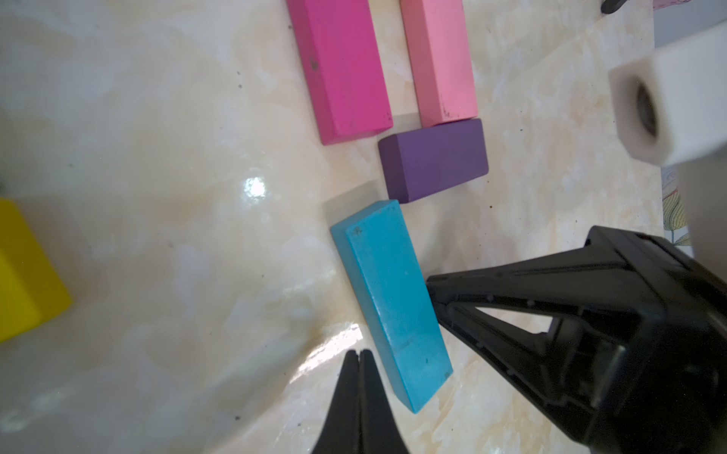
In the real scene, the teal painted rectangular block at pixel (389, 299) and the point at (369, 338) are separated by 2.7 cm, point to point.
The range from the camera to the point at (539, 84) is 19.3 cm.
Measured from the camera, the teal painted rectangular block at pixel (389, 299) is 10.6 cm away.
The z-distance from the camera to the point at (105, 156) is 7.3 cm.
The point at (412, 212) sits 13.2 cm from the camera.
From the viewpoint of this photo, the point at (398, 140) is 10.8 cm away.
